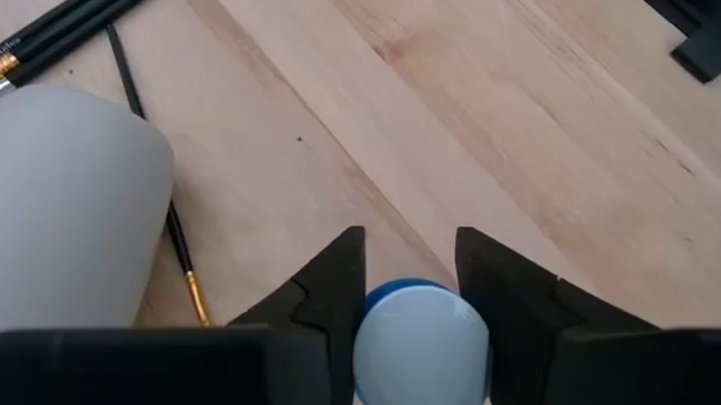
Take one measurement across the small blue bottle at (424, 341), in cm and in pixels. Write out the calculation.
Physical size ≈ 2.4 cm
Opposite edges: (354, 341), (489, 341)
Size in the image = 489 − 354 = 135 px
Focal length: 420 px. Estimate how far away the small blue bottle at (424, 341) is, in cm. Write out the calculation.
Depth = focal length × physical size / size in the image = 420 × 2.4 / 135 = 7.5 cm
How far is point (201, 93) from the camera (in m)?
0.199
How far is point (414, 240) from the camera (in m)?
0.184
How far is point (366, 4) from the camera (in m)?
0.225
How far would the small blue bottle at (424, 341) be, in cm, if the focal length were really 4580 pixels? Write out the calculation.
Depth = focal length × physical size / size in the image = 4580 × 2.4 / 135 = 81.4 cm
